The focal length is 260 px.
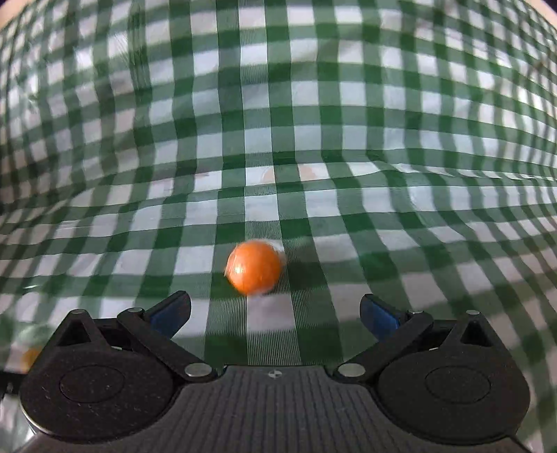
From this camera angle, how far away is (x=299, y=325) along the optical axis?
0.159m

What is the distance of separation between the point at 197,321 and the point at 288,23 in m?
0.315

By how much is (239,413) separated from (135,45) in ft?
1.185

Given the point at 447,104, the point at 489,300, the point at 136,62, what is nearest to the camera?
the point at 489,300

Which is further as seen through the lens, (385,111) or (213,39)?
(385,111)

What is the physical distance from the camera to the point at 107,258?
0.205 metres

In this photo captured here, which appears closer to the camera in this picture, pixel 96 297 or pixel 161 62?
pixel 96 297

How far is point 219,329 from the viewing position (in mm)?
159

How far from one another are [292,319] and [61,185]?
369 mm

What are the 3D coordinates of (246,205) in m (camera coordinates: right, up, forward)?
(-0.029, 0.026, 0.250)

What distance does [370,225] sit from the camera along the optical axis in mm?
228

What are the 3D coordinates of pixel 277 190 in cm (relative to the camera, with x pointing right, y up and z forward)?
(0.1, 4.3, 26.2)

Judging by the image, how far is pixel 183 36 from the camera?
8.97 inches

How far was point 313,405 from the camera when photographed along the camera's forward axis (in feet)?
0.151

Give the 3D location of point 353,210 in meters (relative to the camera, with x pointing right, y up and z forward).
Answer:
(0.074, 0.022, 0.243)

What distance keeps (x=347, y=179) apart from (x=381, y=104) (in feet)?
0.364

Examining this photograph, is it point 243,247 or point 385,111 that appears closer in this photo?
point 243,247

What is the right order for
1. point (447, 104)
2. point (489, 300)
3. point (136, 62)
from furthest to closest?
1. point (447, 104)
2. point (136, 62)
3. point (489, 300)

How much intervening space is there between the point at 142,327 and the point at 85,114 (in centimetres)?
33.7

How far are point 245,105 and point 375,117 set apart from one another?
15.6 cm

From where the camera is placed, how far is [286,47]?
24.2cm

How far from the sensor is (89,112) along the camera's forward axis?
0.254 meters

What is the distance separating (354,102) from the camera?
0.887 feet
